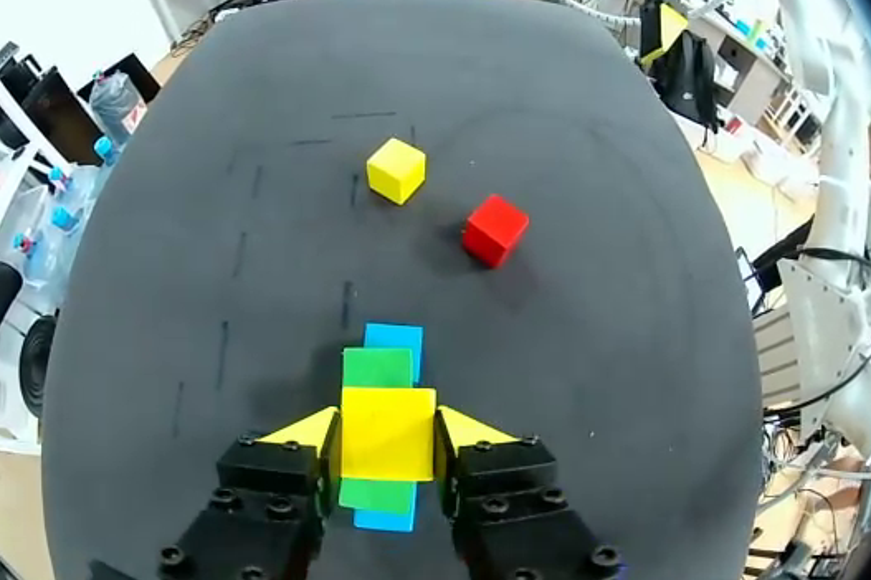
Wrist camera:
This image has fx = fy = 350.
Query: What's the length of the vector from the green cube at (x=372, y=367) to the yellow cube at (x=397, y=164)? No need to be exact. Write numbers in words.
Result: Fourteen centimetres.
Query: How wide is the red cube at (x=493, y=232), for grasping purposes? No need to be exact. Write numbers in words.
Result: Three centimetres.
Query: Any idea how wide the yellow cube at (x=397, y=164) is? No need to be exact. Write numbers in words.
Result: Four centimetres.
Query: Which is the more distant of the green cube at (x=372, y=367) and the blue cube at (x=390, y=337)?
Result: The blue cube.
